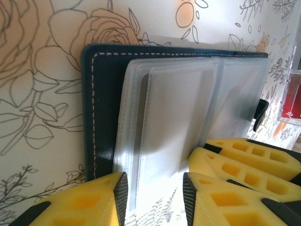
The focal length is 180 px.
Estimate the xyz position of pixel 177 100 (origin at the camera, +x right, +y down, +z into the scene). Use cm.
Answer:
(1.3, -0.6, 9.3)

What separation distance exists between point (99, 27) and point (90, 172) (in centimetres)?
6.0

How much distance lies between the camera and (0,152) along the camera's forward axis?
6.0 centimetres

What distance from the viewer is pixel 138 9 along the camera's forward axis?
0.07m

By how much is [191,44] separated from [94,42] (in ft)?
0.18

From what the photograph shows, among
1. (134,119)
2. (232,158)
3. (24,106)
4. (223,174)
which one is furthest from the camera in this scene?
(232,158)

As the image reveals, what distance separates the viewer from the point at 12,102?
57 millimetres

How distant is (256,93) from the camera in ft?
0.49

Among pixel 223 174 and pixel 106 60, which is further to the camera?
pixel 223 174

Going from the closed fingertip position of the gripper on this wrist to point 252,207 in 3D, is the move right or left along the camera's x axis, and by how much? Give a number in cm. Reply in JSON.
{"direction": "right", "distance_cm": 3.0}

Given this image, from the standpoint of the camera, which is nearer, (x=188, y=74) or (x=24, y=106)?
(x=24, y=106)

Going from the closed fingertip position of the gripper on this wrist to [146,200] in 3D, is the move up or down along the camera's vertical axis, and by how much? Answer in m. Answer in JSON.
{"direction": "down", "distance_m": 0.023}

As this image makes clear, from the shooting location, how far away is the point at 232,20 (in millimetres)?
114

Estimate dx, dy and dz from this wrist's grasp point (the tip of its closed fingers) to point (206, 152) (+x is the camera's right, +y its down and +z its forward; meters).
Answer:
(0.035, -0.008, 0.029)

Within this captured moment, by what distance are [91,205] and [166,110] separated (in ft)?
0.17

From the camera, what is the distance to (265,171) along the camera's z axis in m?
0.12

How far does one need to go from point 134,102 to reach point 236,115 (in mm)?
108

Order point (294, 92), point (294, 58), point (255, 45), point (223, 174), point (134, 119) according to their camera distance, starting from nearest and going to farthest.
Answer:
point (134, 119), point (223, 174), point (255, 45), point (294, 58), point (294, 92)

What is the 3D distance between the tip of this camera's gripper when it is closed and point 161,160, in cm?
1.6

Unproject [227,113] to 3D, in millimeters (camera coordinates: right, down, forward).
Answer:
(57, 0, 138)

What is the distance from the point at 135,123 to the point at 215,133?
0.08 metres

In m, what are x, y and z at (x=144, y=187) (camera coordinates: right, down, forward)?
(-0.005, 0.044, 0.108)

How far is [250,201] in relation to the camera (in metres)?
0.06

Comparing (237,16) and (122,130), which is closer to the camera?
(122,130)

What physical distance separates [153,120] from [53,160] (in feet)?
0.15

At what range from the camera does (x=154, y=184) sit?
0.378ft

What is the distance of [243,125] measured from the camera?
0.17 meters
